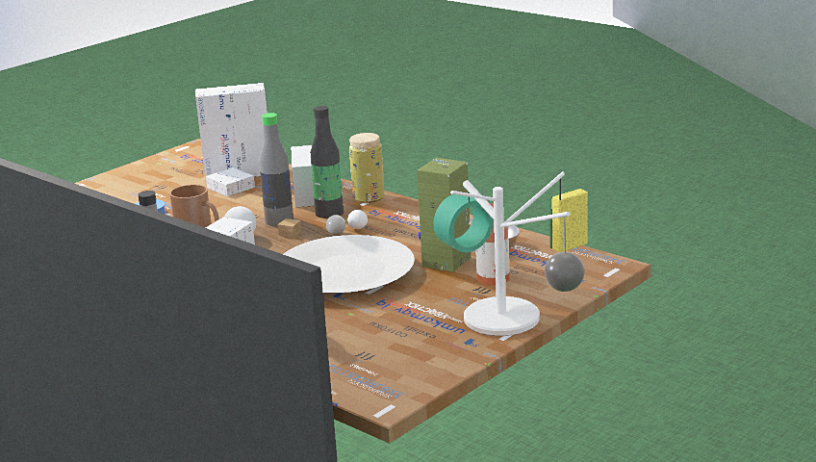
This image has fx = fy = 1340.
The depth at the spot at (367, 183) is 9.3 feet.
The distance between the camera and the box at pixel (231, 127) comes out to 9.8 feet.
The segment joining the box at pixel (231, 127) and the sponge at pixel (573, 221) has a length of 3.2 feet.
Between the spot at (392, 183) and the sponge at pixel (573, 221), the one lying at greater depth is the spot at (392, 183).
The distance between the camera and the spot at (278, 227) comes out to 8.9 feet.
The spot at (245, 130) sits 9.9 feet from the camera.
